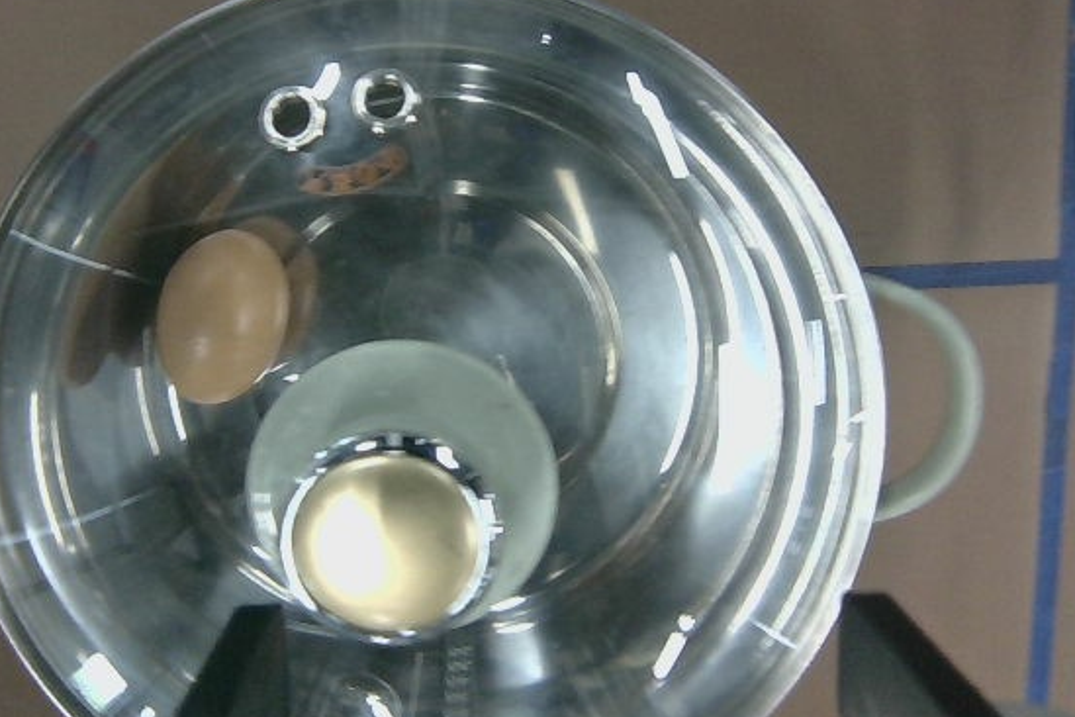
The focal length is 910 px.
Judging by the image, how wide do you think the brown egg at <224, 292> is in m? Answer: ~0.040 m
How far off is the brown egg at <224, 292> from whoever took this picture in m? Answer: ~0.291 m
